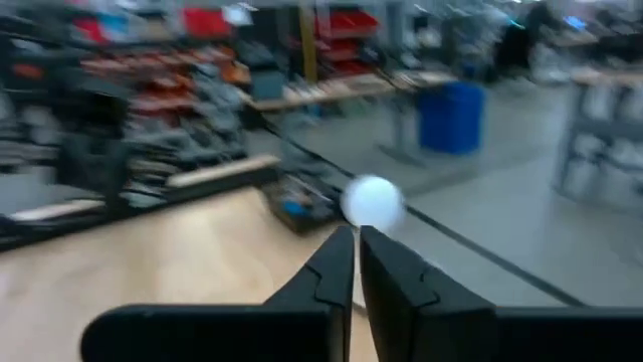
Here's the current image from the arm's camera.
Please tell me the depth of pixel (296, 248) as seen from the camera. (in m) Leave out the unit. 0.51
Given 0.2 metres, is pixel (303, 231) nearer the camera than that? no
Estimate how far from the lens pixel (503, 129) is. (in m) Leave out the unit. 3.78
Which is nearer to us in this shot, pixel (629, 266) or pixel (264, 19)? pixel (629, 266)
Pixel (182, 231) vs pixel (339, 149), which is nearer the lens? pixel (182, 231)
